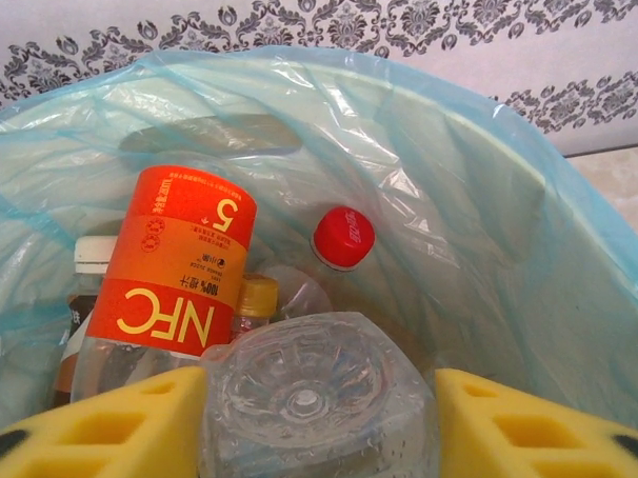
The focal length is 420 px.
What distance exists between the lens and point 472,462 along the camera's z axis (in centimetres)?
7.3

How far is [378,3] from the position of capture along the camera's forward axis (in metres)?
0.317

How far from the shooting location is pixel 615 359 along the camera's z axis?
0.113 metres

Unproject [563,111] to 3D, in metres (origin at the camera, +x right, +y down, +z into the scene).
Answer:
(0.269, -0.141, 0.454)

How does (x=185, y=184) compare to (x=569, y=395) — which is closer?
(x=569, y=395)

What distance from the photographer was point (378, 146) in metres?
0.175

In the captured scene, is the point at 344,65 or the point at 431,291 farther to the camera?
the point at 431,291

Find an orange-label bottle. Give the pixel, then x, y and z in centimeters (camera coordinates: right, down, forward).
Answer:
(180, 270), at (-5.6, 1.2, 16.6)

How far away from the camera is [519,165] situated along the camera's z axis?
131 mm

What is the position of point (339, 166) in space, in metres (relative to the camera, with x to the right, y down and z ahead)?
(0.010, -0.034, 0.197)

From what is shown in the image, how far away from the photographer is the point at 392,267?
231 mm

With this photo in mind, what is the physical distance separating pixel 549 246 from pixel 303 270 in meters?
0.142

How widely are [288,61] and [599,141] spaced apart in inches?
19.51

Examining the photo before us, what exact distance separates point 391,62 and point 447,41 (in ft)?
0.776

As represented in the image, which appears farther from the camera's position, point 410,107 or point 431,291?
point 431,291

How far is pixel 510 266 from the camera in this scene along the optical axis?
156 mm

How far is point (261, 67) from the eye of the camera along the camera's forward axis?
0.168m

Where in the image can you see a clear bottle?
(313, 406)

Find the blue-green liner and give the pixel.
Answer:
(491, 226)

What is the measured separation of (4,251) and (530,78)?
1.463 feet
